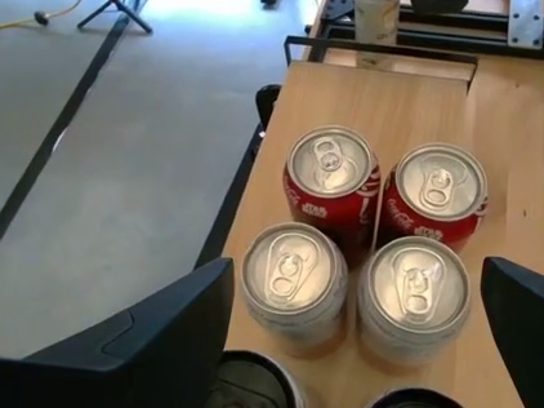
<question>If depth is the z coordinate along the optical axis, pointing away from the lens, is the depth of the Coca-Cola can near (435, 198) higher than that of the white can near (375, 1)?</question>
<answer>no</answer>
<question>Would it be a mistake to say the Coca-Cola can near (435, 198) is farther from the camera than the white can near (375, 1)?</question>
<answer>yes</answer>
